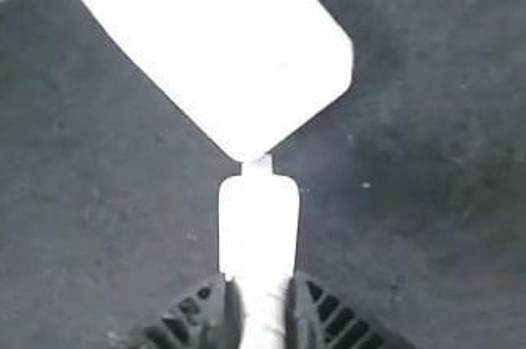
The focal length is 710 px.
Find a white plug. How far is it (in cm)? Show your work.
Location: (257, 231)
Edges: (225, 279), (290, 279)
Span in the image = 290 - 225 = 65 px
Real span ≈ 1.2 cm
Depth = focal length × real span / span in the image = 710 × 1.2 / 65 = 13.1 cm
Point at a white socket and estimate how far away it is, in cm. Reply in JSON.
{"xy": [210, 25], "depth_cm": 12.4}
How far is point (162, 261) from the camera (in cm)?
18.2
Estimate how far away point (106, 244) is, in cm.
18.1
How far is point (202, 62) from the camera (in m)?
0.127
